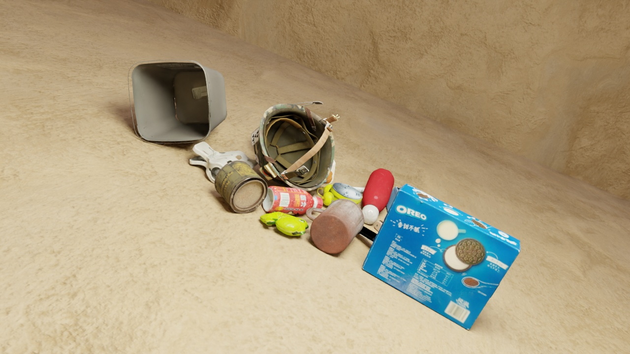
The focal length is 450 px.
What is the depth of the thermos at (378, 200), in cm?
121.2
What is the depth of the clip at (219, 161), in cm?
108.1
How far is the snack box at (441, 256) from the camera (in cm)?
87.0
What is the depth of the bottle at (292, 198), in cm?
102.5
